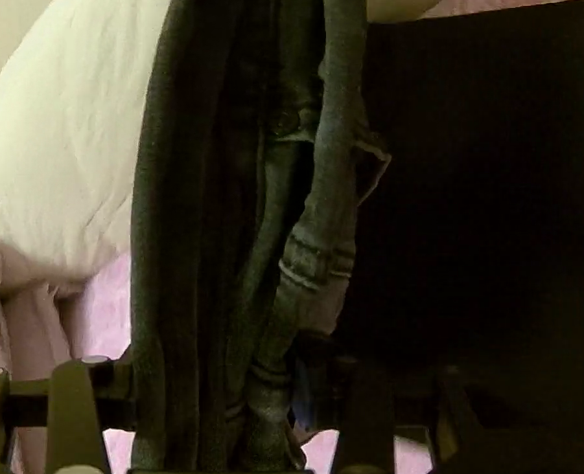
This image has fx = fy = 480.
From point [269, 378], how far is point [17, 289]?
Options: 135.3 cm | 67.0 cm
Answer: 67.0 cm
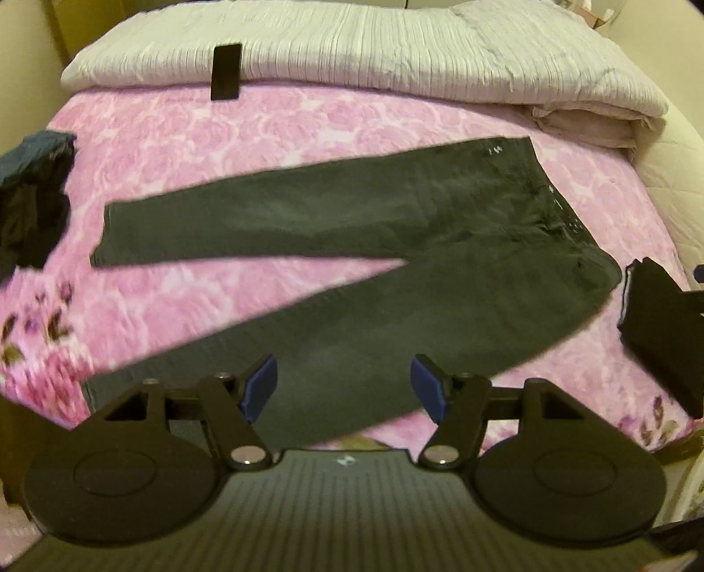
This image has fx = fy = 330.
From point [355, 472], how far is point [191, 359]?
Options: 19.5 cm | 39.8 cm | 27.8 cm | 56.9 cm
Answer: 39.8 cm
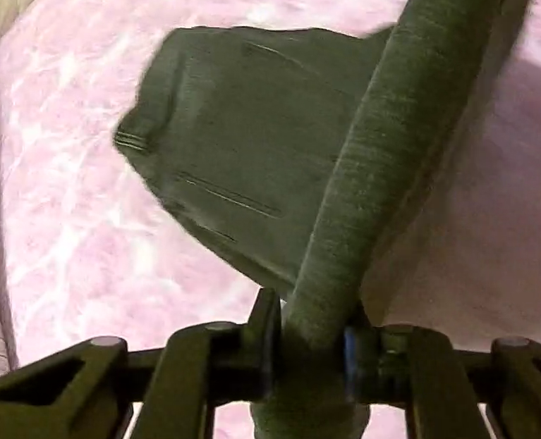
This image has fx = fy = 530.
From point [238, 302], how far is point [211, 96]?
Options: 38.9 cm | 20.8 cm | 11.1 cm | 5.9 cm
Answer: 20.8 cm
